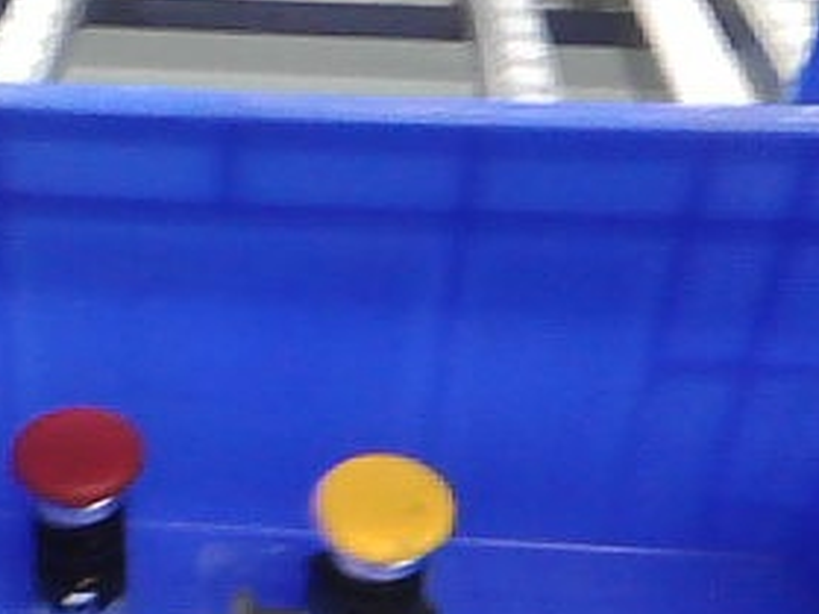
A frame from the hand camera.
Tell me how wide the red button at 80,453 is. approximately 3.6 centimeters
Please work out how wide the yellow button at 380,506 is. approximately 3.7 centimeters
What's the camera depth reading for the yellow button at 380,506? approximately 38.5 centimeters
